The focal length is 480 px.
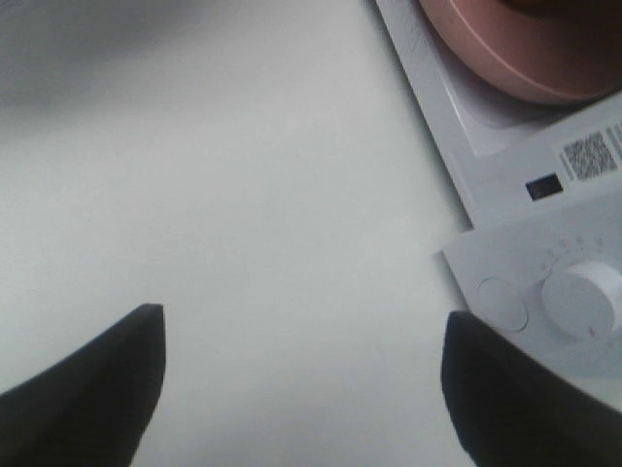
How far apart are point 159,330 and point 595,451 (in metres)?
0.086

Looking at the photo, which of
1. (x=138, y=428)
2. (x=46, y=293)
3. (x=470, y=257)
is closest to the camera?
(x=138, y=428)

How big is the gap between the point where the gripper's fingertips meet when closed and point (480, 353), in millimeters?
39

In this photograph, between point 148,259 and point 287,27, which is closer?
point 148,259

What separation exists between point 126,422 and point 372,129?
27.8 centimetres

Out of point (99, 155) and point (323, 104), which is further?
point (323, 104)

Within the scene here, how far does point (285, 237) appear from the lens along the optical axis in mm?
296

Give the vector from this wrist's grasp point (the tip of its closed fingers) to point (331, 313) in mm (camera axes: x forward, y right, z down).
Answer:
(173, 12, 28)

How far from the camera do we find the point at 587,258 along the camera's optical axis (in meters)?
0.232

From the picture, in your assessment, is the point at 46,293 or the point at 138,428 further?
the point at 46,293

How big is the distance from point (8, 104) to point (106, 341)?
22.9cm

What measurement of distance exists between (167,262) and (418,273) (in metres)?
0.161

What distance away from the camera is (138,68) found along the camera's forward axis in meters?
0.299

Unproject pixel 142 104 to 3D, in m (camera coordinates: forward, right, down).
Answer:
(0.294, -0.102, -0.067)

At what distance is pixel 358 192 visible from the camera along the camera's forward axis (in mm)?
323

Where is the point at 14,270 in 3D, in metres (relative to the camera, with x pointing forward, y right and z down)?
(0.245, -0.148, 0.027)

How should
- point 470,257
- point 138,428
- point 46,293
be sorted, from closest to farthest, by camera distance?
point 138,428 → point 46,293 → point 470,257

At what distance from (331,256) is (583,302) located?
13.7 centimetres

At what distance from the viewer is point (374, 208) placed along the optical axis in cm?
32.4

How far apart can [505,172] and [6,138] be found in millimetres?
270

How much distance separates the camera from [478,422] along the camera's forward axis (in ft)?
0.342

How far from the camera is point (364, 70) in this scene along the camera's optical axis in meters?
0.360

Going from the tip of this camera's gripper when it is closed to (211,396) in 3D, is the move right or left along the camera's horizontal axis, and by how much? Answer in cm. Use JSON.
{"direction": "left", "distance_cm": 5.3}

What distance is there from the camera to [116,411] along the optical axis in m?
0.088

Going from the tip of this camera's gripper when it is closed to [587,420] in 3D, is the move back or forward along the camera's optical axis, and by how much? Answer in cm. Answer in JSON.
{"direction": "back", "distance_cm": 4.4}

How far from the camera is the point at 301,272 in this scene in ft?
0.963

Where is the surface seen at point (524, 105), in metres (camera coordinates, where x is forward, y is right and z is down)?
(0.318, 0.138, -0.072)
